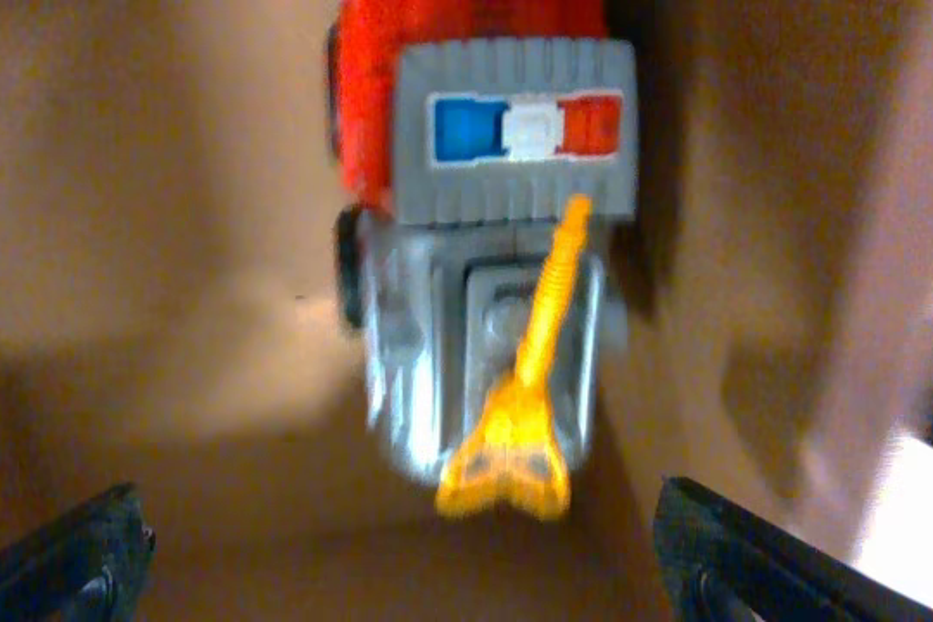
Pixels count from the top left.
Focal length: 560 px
To bring the tool in line with the yellow toy seen at x=507, y=465, nudge it right.
